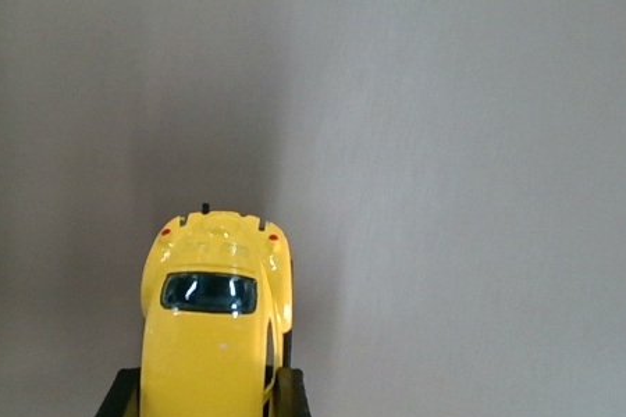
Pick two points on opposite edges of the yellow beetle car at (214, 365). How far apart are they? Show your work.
Real size ≈ 3.8 cm
Endpoints: (142, 363), (278, 368)
Size in the image = √((278 - 142)² + (368 - 363)²) = 136 px
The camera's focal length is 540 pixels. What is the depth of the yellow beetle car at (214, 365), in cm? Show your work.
Distance = focal length × real size / size in the image = 540 × 3.8 / 136 = 15.1 cm
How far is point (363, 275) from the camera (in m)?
0.20
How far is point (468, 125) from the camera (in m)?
0.20
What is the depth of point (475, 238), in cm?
19.9
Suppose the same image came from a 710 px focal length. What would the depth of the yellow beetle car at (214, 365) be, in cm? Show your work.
Distance = focal length × real size / size in the image = 710 × 3.8 / 136 = 19.8 cm
